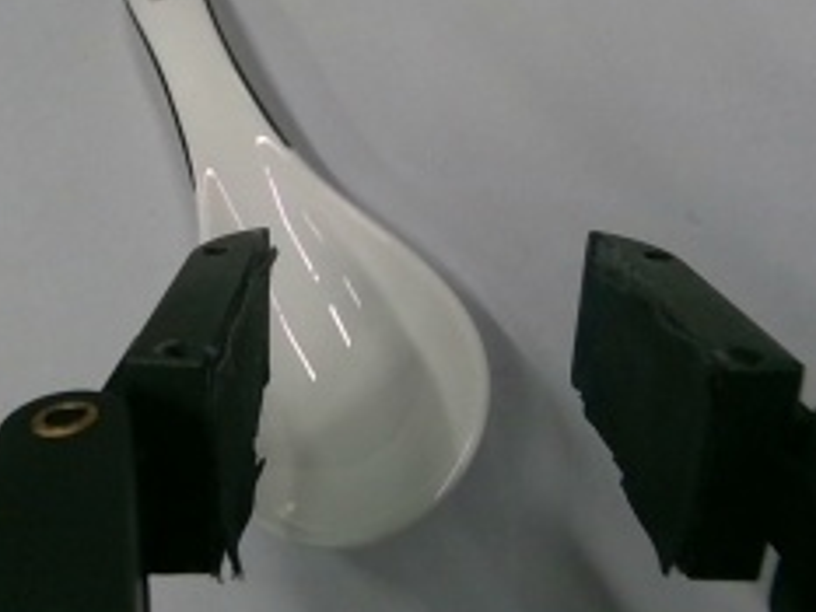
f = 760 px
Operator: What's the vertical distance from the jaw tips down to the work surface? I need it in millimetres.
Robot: The drop is 17 mm.
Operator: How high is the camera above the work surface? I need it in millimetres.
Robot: It's 121 mm up.
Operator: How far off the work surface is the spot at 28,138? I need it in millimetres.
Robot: Its height is 0 mm.
